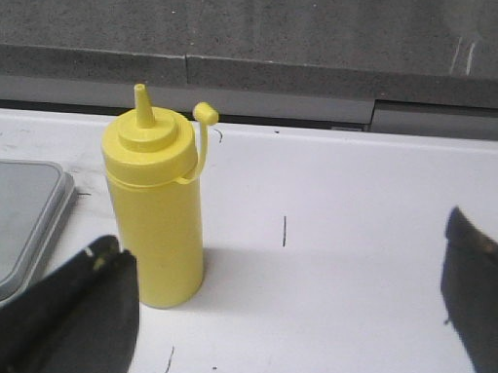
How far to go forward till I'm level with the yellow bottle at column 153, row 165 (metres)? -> 0.175
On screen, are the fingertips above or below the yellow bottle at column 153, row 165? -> below
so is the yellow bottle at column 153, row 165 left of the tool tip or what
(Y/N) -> Y
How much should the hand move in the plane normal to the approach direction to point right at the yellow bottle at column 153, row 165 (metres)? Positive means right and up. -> [-0.081, -0.052]
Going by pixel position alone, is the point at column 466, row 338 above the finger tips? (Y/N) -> N
